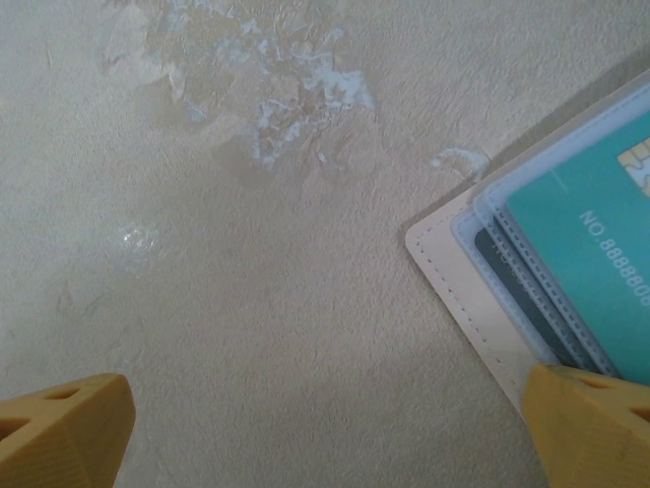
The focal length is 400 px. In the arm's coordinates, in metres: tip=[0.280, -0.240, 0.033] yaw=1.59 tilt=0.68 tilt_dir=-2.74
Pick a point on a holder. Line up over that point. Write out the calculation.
Holder: at (458, 285)
Where the gripper would land: (342, 374)
Offset right in the image ≈ 0.032 m
Offset up in the image ≈ 0.024 m
Image right, in the arm's axes = (cos(yaw), sin(yaw)) = (cos(1.59), sin(1.59)) = (-0.019, 1.000)
Image up, in the arm's axes = (-sin(yaw), cos(yaw)) = (-1.000, -0.019)
Move = offset right × image right + offset up × image up = 0.032 × (-0.019, 1.000) + 0.024 × (-1.000, -0.019) = (-0.025, 0.032) m
Target = tip + move = (0.280, -0.240) + (-0.025, 0.032) = (0.255, -0.208) m
Distance to move = √((-0.025)² + 0.032²) = 0.041 m
Lined up before moving (within 0.02 m)? 0.041 ≥ 0.02, so no
